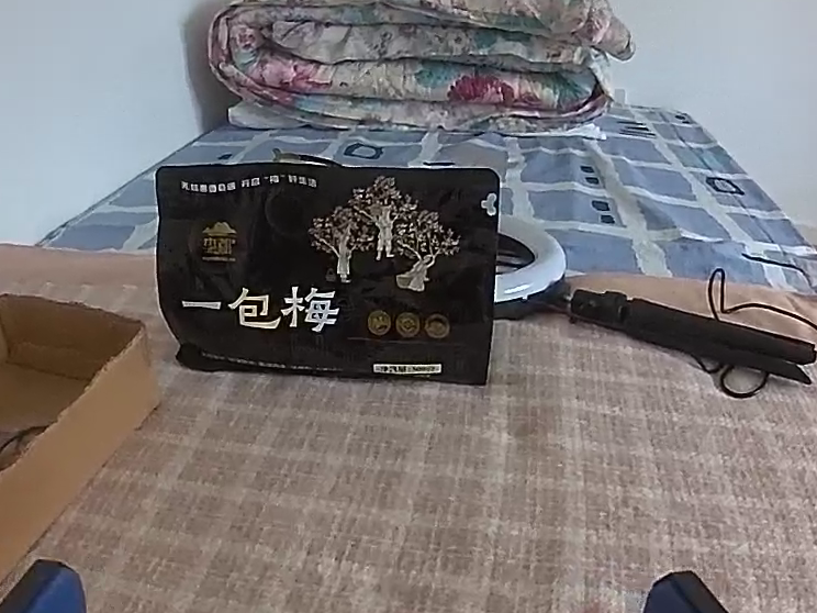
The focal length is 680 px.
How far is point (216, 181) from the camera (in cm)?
43.8
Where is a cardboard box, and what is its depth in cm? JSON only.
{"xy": [67, 367], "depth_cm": 48.1}
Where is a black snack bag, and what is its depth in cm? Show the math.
Position in the image: (311, 268)
Edge pixels: (157, 263), (493, 276)
Apparent span = sqrt((493 - 157)**2 + (276 - 263)**2) = 336 px
Physical span ~ 23.2 cm
Depth = focal length * physical span / apparent span = 680 * 23.2 / 336 = 47.0 cm
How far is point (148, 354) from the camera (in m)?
0.43
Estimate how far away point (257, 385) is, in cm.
47.7
